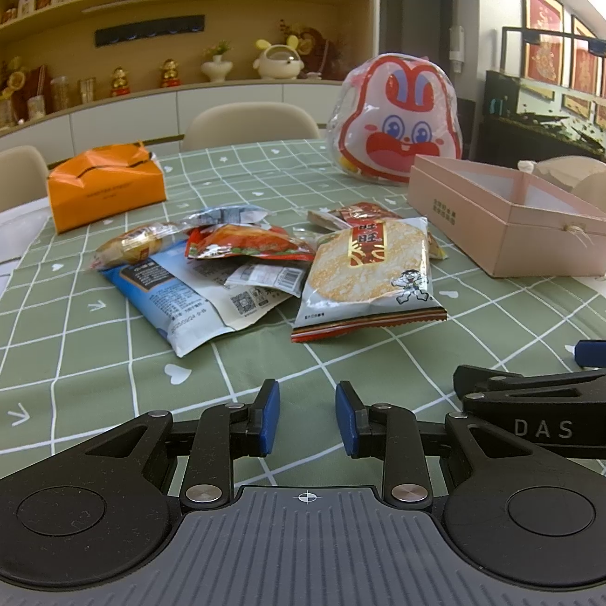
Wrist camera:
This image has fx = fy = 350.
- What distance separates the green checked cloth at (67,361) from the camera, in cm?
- 18 centimetres from the camera.
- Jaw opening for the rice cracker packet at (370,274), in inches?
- The rice cracker packet at (370,274): about 3 inches.
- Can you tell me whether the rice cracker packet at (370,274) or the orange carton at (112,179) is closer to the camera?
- The nearer one is the rice cracker packet.
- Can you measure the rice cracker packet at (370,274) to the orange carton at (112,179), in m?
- About 0.34 metres apart.
